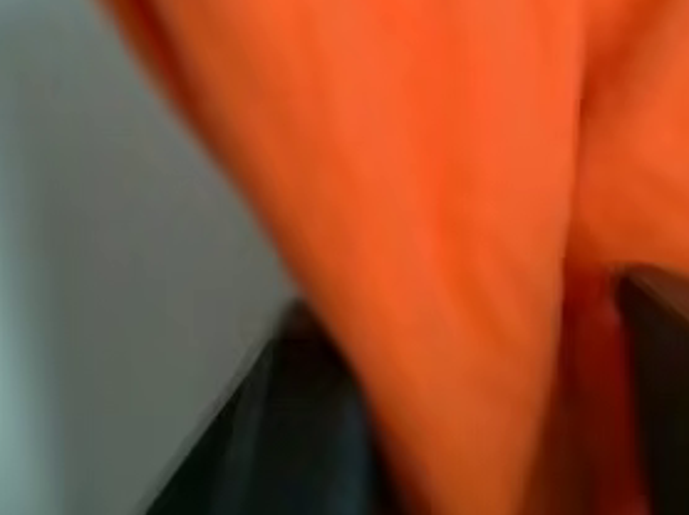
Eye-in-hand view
Input: Find the depth of the surface at (469,362). Report lengths in m.
Output: About 0.077 m
Input: Next, the distance between the surface at (415,449) and the surface at (442,214). Report lengths in m.
Output: About 0.018 m
Input: Quick one: depth of the surface at (558,154) in m?
Output: About 0.088 m
